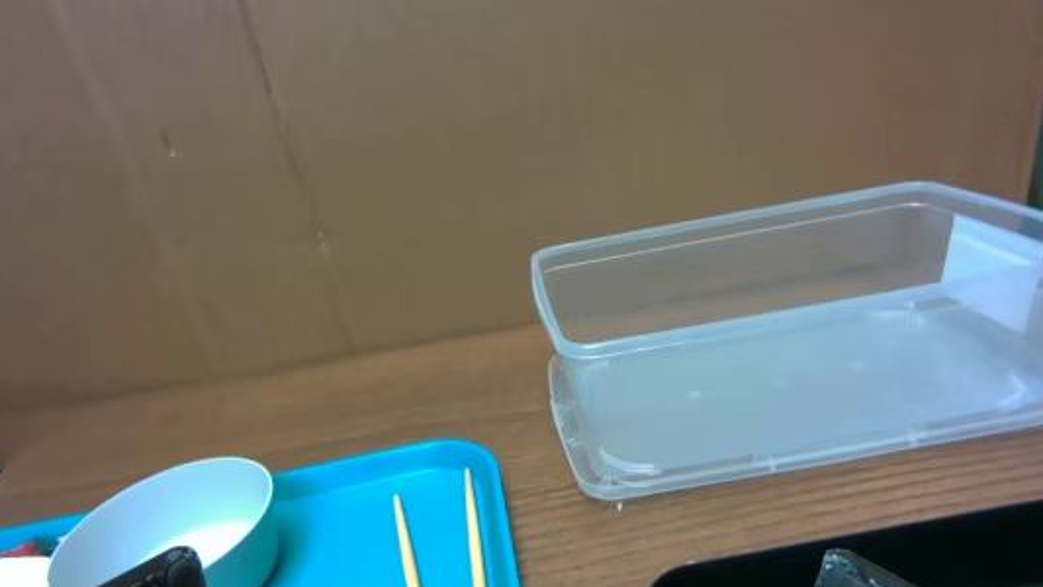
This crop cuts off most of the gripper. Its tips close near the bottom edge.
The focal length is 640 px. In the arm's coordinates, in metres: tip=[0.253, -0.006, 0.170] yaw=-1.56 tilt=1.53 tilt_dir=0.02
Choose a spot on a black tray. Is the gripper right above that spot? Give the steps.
Black tray: pixel (1032, 564)
Spot straight below the gripper: below the image
Gap right in the image ≈ 0.202 m
Gap up in the image ≈ 0.137 m
Image right, in the arm's axes = (cos(yaw), sin(yaw)) = (cos(-1.56), sin(-1.56)) = (0.011, -1.000)
Image up, in the arm's axes = (-sin(yaw), cos(yaw)) = (1.000, 0.011)
Move = gap right · image right + gap up · image up = 0.202 · (0.011, -1.000) + 0.137 · (1.000, 0.011) = (0.139, -0.200) m
Target = tip + move = (0.253, -0.006) + (0.139, -0.200) = (0.392, -0.206) m
Length of the move = √(0.139² + (-0.200)²) = 0.244 m
Lined up (within 0.02 m)? 0.244 ≥ 0.02, so no
